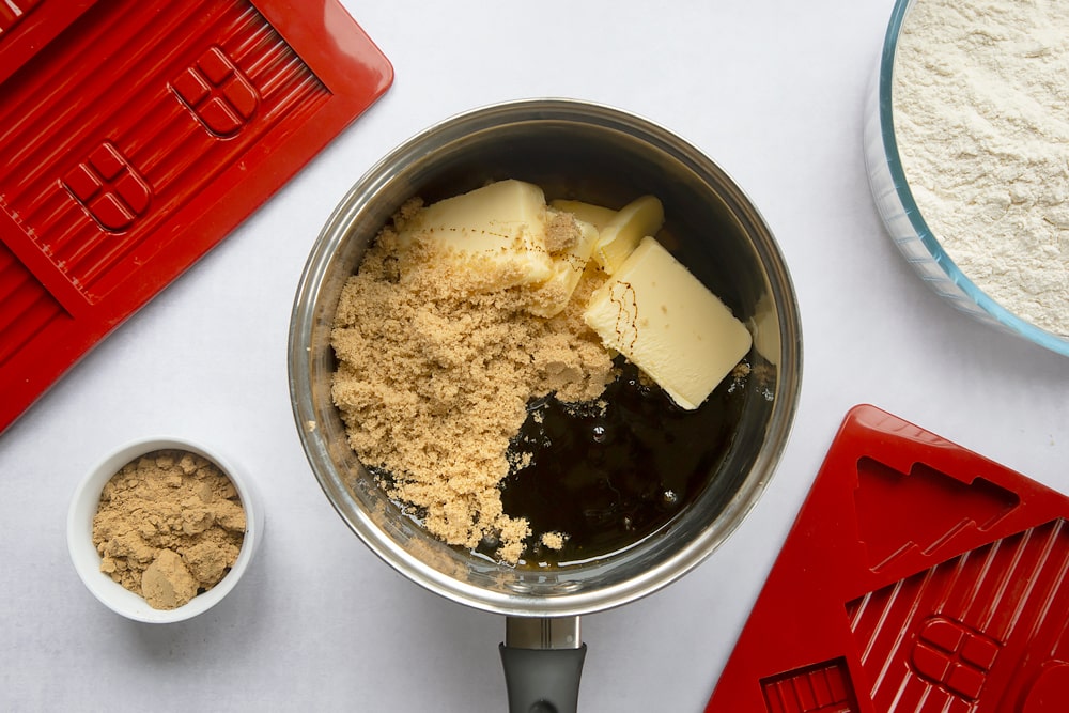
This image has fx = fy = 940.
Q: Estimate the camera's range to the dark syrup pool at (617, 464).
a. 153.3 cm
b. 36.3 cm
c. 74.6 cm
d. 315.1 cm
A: b
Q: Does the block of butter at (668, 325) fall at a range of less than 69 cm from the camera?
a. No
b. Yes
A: b
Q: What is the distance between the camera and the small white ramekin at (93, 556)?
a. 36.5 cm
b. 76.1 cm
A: a
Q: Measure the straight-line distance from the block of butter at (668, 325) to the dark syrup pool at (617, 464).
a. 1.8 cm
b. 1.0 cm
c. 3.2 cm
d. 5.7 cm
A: d
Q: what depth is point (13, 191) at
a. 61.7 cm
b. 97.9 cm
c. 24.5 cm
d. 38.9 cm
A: d
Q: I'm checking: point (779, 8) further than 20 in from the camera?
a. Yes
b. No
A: b
